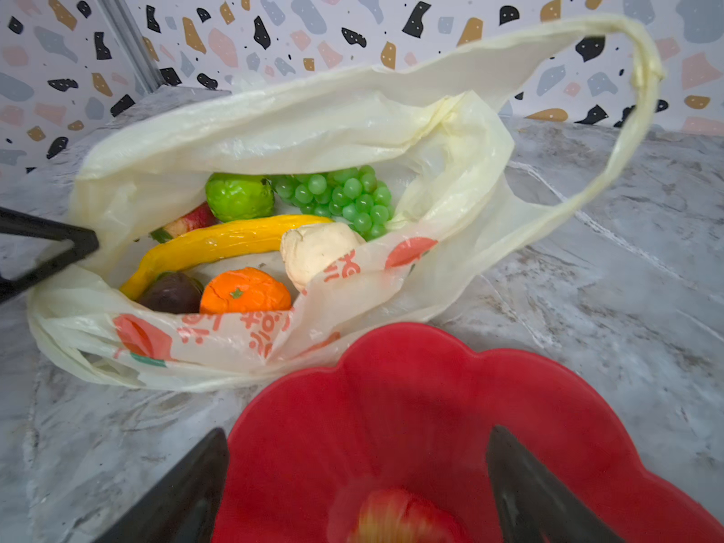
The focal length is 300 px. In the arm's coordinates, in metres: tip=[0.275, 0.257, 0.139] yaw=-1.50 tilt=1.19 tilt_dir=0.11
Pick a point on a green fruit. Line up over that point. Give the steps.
Green fruit: pixel (239, 197)
Spot straight below the gripper: (377, 493)
Error right in the picture ~ -0.127 m
Error up in the picture ~ 0.227 m
Picture right, in the arm's axes = (cos(yaw), sin(yaw)) = (cos(-1.50), sin(-1.50)) = (0.071, -0.997)
Picture up, in the arm's axes = (-sin(yaw), cos(yaw)) = (0.997, 0.071)
Move = error right * picture right + error up * picture up = -0.127 * (0.071, -0.997) + 0.227 * (0.997, 0.071) = (0.217, 0.143) m
New position = tip + move = (0.275, 0.257) + (0.217, 0.143) = (0.492, 0.400) m
Length of the move = sqrt(0.217**2 + 0.143**2) = 0.260 m
Lined up before the move (within 0.02 m)? 0.260 >= 0.02, so no
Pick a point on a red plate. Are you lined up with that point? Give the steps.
Red plate: pixel (384, 421)
Spot straight below the gripper: (377, 493)
Error right in the picture ~ 0.006 m
Error up in the picture ~ 0.038 m
Picture right, in the arm's axes = (cos(yaw), sin(yaw)) = (cos(-1.50), sin(-1.50)) = (0.071, -0.997)
Picture up, in the arm's axes = (-sin(yaw), cos(yaw)) = (0.997, 0.071)
Move = error right * picture right + error up * picture up = 0.006 * (0.071, -0.997) + 0.038 * (0.997, 0.071) = (0.038, -0.003) m
New position = tip + move = (0.275, 0.257) + (0.038, -0.003) = (0.313, 0.254) m
Length of the move = sqrt(0.038**2 + (-0.003)**2) = 0.038 m
Lined up (within 0.02 m)? 0.038 >= 0.02, so no
